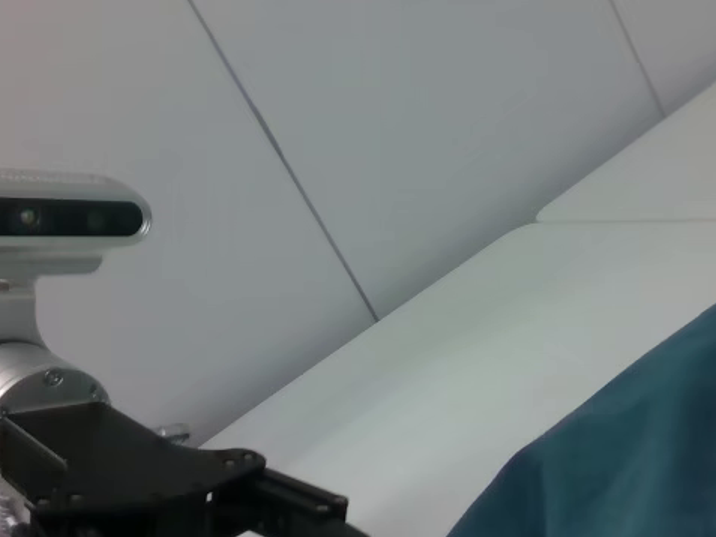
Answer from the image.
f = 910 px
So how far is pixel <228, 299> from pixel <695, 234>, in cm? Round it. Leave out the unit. 42
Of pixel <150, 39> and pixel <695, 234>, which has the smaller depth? pixel <695, 234>
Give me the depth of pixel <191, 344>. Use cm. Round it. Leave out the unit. 85
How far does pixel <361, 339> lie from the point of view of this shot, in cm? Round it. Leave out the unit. 84
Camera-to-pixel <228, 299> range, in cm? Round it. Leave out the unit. 86
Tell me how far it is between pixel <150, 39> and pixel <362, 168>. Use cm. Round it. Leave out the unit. 23
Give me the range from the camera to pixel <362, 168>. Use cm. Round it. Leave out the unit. 89
